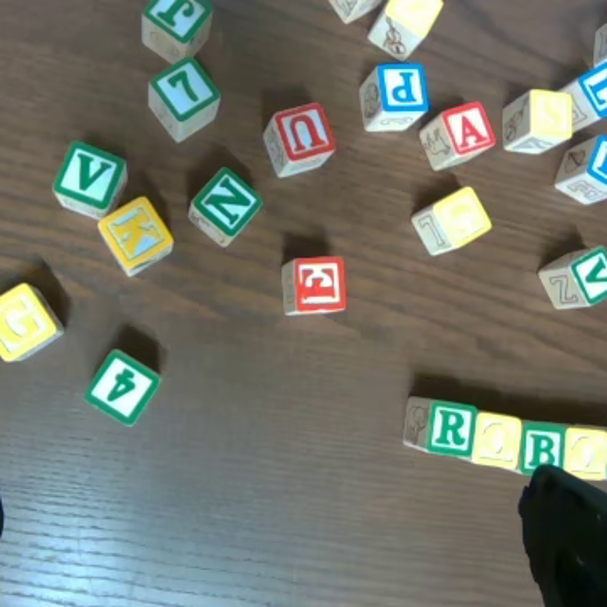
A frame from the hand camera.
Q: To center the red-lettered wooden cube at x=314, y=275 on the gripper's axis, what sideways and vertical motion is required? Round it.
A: 3 centimetres right, then 5 centimetres down
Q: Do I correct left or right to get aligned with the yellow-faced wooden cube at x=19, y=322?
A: Left
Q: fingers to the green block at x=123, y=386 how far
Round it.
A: 20 centimetres
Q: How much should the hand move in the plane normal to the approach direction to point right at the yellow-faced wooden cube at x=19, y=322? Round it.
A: 12 centimetres left, then 6 centimetres down
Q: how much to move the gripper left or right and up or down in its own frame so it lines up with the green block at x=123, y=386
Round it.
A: 7 centimetres left, then 9 centimetres down
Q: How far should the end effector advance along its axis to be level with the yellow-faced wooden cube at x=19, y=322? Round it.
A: 17 centimetres
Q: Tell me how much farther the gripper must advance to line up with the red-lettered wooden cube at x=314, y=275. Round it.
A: 21 centimetres
